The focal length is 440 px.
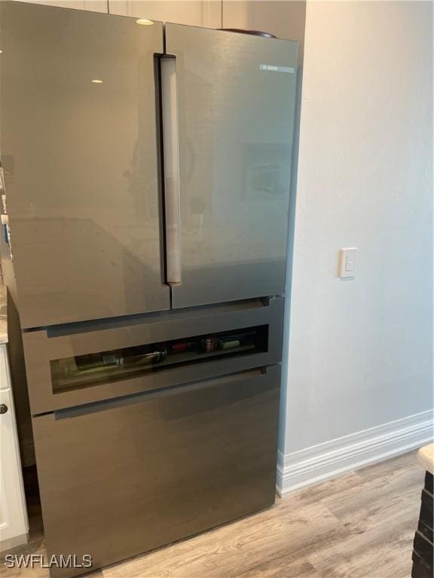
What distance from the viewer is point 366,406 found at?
2.19m

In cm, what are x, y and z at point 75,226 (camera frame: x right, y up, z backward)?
(-42, 19, -130)

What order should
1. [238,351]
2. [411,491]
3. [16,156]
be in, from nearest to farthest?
1. [16,156]
2. [238,351]
3. [411,491]

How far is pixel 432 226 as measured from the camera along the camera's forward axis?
2098 millimetres

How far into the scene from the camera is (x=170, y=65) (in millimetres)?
1325

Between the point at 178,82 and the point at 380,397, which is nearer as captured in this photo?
the point at 178,82

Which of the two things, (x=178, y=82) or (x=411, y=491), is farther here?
(x=411, y=491)

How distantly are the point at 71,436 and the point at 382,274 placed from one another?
1477 millimetres

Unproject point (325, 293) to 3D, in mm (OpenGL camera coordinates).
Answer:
(467, -21, -1888)

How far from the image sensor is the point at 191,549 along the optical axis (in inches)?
68.5

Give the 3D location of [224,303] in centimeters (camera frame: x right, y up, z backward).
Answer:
(3, -6, -165)

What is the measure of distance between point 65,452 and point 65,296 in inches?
21.0

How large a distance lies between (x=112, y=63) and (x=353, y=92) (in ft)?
3.22

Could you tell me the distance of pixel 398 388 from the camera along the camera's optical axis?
2273 mm

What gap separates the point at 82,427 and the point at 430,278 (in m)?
1.74

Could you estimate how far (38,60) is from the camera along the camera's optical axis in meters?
1.16

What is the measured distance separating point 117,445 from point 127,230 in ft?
2.46

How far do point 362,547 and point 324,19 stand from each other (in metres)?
2.04

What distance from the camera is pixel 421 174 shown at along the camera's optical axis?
6.56 ft

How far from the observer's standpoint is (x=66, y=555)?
1.55m

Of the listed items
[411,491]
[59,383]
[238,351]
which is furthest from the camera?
[411,491]

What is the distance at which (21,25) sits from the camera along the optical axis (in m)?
1.13

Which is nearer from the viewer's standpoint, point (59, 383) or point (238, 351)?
point (59, 383)
